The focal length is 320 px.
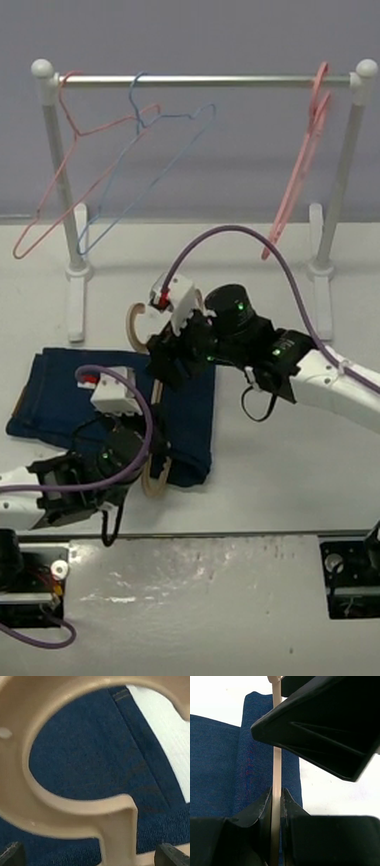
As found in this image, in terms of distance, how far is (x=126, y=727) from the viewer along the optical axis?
0.325m

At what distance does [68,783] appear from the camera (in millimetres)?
314

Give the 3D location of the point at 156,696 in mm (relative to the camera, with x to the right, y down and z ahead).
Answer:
(68, -80, 362)

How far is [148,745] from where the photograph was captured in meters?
0.326

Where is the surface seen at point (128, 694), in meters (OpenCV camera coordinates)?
(0.035, -0.079, 0.346)

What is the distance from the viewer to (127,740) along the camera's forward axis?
1.042ft

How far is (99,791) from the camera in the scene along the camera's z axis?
0.308 metres

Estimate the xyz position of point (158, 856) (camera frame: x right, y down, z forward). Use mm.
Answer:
(28, 38, 138)

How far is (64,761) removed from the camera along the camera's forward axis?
322 millimetres

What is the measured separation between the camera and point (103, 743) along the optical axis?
323 mm

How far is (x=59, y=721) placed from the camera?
0.335 meters

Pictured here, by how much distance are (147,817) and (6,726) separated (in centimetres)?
23.2

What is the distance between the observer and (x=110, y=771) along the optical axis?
12.30 inches
